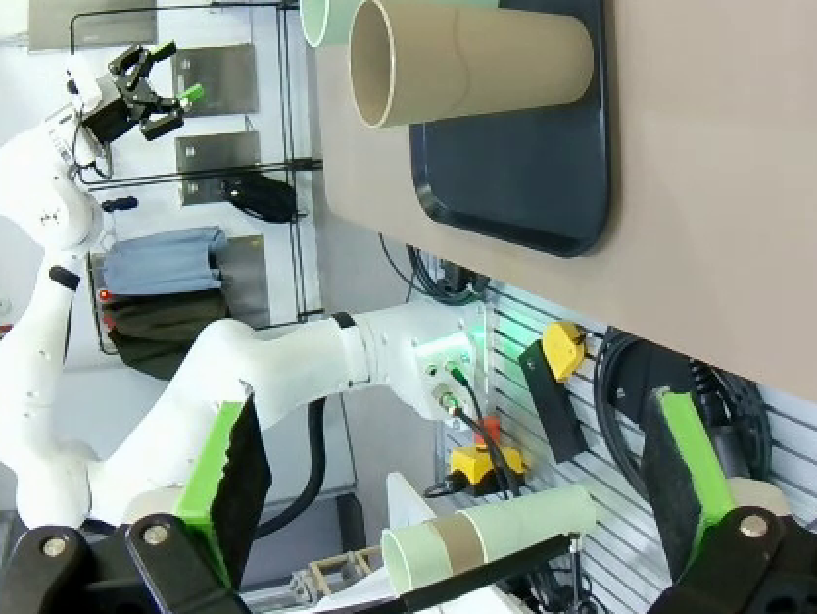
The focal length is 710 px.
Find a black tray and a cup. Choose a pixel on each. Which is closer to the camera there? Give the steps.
Black tray: pixel (522, 177), depth ≈ 60.1 cm
Cup: pixel (426, 59), depth ≈ 42.4 cm
Compare the depths: 42.4 < 60.1
Closer to the camera: cup
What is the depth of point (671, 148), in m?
0.43
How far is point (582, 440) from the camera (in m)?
0.80
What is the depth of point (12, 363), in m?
0.84
